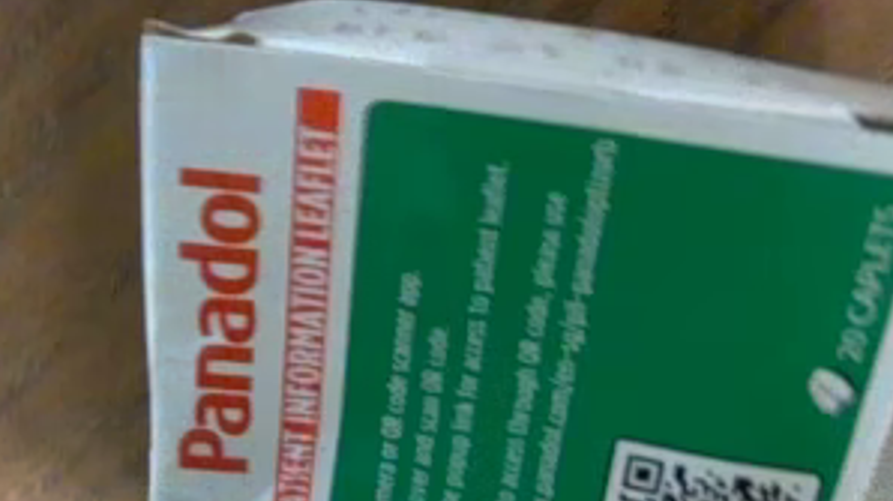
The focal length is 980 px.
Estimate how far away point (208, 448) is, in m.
0.067
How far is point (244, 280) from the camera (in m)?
0.062
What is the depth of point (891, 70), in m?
0.079
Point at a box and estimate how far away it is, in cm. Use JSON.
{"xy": [549, 253], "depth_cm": 5.9}
